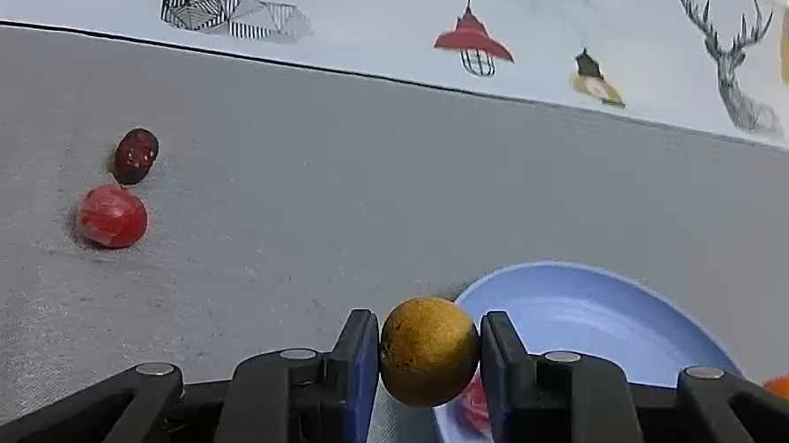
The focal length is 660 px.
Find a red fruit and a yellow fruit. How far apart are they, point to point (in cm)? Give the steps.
Red fruit: pixel (111, 217), depth ≈ 27.9 cm
Yellow fruit: pixel (430, 348), depth ≈ 13.6 cm
Difference across the image ≈ 15.0 cm
Depth difference = 27.9 - 13.6 = 14.3 cm
Distance = sqrt(difference across the image^2 + depth difference^2) = sqrt(15.0^2 + 14.3^2) = 20.7 cm
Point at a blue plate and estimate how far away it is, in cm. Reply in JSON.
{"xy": [557, 304], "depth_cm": 36.0}
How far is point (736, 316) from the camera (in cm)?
43.1
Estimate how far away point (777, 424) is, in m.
0.079
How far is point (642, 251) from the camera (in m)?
0.458
